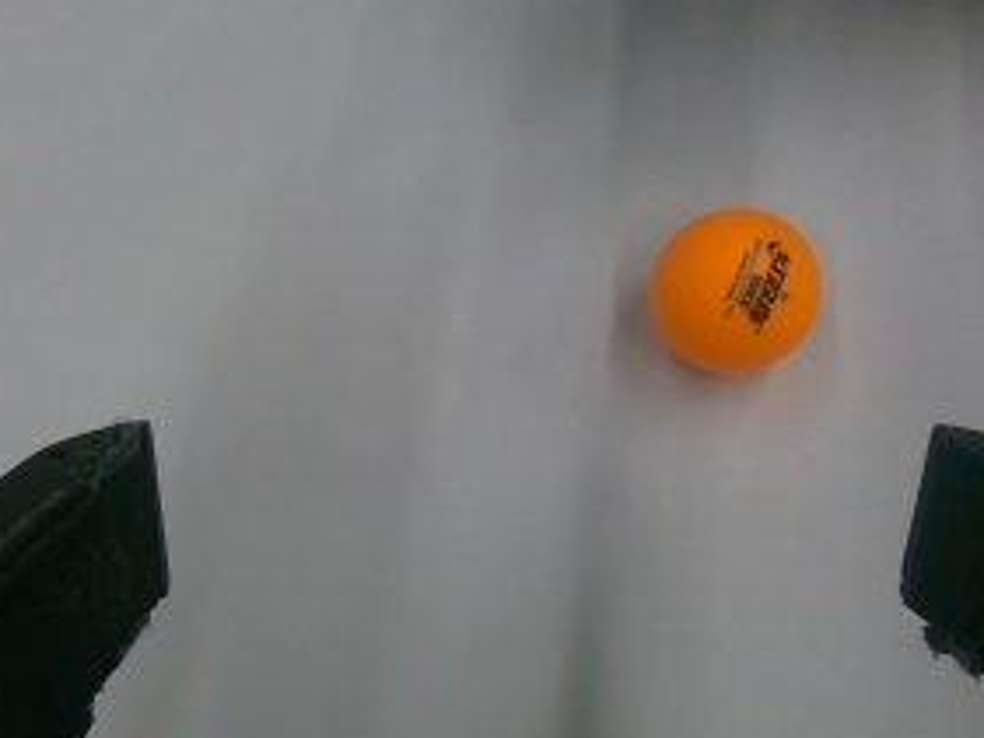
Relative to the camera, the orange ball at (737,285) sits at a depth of 17.0 centimeters.
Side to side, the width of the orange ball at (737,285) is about 3.7 centimeters.
